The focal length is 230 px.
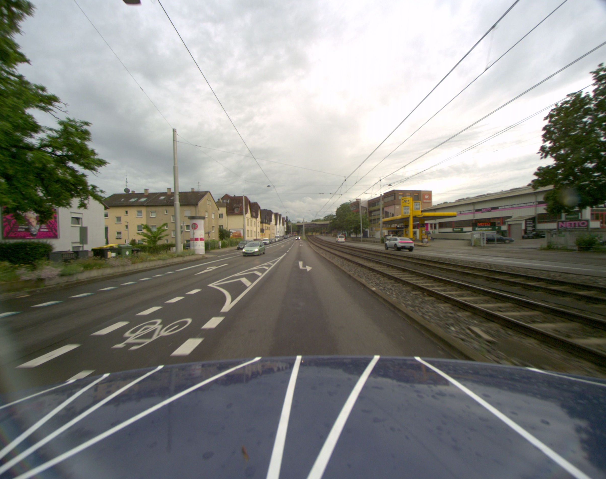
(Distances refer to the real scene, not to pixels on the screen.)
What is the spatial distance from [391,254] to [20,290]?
23505 mm

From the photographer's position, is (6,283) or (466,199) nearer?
(6,283)

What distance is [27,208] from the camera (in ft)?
35.9

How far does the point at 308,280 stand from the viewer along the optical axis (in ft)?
30.6

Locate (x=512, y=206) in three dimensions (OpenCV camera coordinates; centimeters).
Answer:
(4519, -719, 5071)

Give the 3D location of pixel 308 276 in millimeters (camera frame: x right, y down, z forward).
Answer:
(226, 1660, 10466)

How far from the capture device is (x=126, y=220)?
41689 mm

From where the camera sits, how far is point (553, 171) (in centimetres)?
1554

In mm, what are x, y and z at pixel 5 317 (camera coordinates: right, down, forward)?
(-7612, 1982, 5749)

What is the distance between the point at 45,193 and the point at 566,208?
32.8 meters

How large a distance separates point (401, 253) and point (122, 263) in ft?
70.4

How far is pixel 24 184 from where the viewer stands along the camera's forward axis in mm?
10073

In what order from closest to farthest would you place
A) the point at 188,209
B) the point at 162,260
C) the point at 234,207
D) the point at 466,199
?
the point at 162,260
the point at 188,209
the point at 234,207
the point at 466,199

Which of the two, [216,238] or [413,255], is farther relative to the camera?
[216,238]

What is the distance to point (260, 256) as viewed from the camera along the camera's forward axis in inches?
912

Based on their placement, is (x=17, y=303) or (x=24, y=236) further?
(x=24, y=236)

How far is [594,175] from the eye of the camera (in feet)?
48.5

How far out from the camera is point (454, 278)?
9629mm

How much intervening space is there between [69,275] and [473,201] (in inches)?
2923

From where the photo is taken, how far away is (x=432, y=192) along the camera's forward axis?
79.4 m

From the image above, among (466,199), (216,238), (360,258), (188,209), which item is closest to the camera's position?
(360,258)

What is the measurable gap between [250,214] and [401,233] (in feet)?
134

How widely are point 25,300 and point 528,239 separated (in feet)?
191
